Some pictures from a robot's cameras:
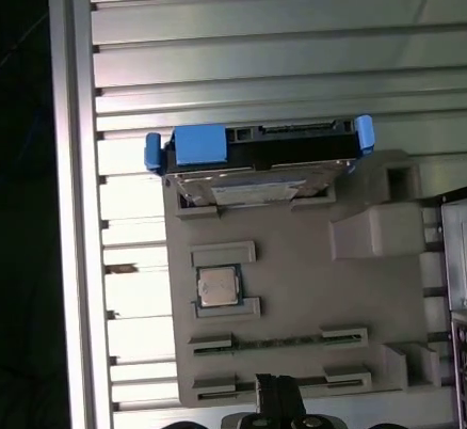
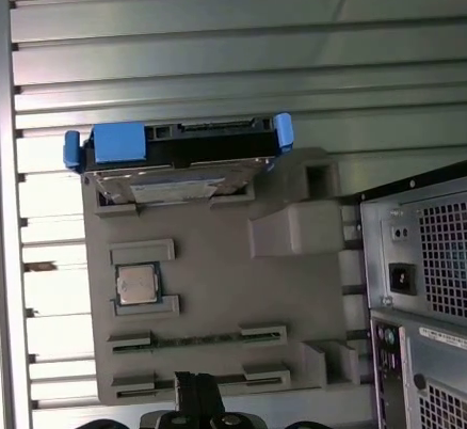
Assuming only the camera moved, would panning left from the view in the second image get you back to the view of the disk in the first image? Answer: yes
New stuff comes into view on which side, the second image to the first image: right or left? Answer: left
